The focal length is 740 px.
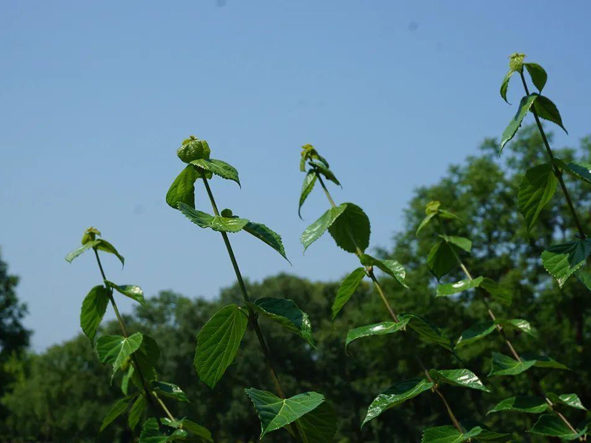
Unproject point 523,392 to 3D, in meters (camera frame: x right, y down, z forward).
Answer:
(0.74, 0.55, 2.39)

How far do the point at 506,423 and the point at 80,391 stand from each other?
3064 cm

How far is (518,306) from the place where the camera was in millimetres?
29011

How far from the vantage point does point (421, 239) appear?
3280 centimetres

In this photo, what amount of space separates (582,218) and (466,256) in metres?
5.72

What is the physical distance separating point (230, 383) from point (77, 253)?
121 feet

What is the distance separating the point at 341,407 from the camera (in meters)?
38.0

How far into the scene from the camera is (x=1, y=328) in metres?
38.4

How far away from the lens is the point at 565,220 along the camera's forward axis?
3017cm

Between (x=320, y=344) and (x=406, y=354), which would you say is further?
(x=320, y=344)

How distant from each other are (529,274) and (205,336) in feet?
98.8

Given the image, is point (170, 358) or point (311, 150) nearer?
point (311, 150)

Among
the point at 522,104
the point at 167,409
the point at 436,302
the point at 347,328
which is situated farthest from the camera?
the point at 347,328

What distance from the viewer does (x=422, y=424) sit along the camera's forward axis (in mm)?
36451

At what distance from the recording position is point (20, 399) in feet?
192

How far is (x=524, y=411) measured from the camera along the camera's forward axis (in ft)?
7.09

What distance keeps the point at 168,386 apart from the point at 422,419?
3621cm

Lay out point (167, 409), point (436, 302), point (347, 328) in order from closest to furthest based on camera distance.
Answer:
point (167, 409) < point (436, 302) < point (347, 328)

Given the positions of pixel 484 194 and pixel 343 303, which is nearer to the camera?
pixel 343 303

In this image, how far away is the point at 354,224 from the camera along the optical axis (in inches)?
78.3

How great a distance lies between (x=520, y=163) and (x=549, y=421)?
3096cm

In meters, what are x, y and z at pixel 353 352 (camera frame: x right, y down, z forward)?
(2.91, 6.58, 37.12)

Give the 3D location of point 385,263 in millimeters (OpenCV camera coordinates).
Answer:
(226, 107, 1871)
